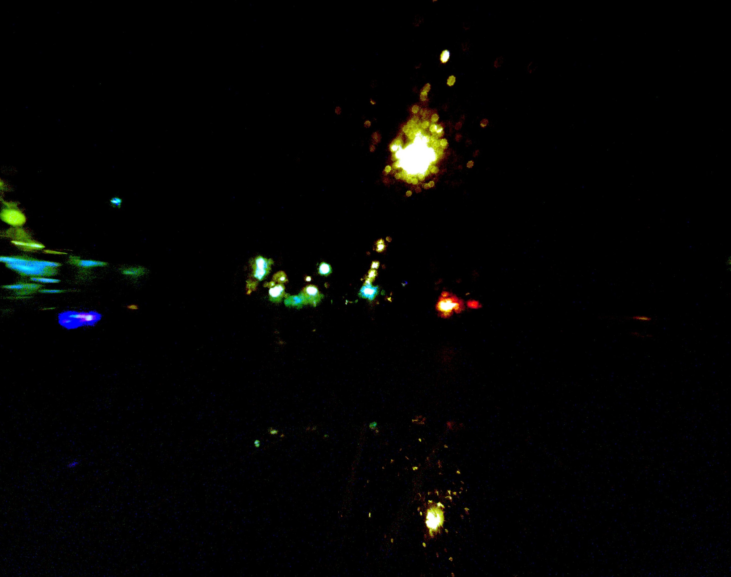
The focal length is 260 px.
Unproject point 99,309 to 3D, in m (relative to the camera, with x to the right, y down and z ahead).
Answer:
(-5.26, 0.35, 5.05)

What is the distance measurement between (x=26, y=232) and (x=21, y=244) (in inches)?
7.5

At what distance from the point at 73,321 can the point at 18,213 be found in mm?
2663

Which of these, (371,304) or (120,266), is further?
(371,304)

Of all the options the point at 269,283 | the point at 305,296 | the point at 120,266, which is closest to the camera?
the point at 120,266

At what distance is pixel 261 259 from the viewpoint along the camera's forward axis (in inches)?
840

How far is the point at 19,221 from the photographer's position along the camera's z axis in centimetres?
351

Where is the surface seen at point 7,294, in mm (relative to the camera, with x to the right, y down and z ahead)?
(-5199, 49, 3714)

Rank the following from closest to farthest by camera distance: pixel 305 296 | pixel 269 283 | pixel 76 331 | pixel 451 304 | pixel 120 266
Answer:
pixel 76 331 < pixel 120 266 < pixel 451 304 < pixel 269 283 < pixel 305 296

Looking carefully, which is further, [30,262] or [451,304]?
[451,304]

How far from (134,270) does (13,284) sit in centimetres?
170

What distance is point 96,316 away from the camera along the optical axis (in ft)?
16.4

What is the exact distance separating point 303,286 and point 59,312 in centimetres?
1962

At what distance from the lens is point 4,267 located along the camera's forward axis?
3640 millimetres

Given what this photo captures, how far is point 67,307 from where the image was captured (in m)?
4.51

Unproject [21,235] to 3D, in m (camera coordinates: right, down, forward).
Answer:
(-4.62, -0.75, 3.44)

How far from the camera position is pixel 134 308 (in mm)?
5951

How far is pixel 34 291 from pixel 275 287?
58.7ft

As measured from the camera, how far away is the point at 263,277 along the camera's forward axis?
17.3 meters

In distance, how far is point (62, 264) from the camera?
13.4ft

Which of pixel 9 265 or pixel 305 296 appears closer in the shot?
pixel 9 265

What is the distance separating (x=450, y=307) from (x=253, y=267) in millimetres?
17928

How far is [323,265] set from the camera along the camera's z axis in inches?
984
